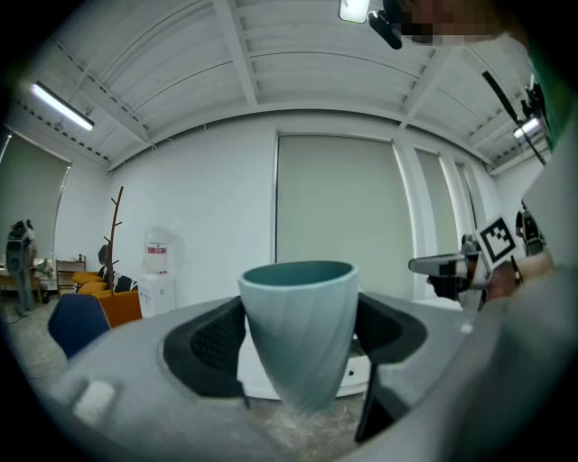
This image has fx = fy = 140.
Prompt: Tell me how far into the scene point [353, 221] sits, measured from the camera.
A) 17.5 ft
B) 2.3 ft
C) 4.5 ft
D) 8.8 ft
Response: C)

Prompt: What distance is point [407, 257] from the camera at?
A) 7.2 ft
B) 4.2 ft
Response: B)

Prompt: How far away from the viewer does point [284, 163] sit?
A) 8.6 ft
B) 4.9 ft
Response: B)

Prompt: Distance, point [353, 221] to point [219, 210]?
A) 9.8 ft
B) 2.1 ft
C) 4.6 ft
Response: C)

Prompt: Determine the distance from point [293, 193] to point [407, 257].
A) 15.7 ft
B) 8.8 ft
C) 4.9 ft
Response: C)

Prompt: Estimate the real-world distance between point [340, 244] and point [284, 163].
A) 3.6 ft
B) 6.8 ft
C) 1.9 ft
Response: A)

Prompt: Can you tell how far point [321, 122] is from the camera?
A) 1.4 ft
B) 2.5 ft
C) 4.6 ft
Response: C)

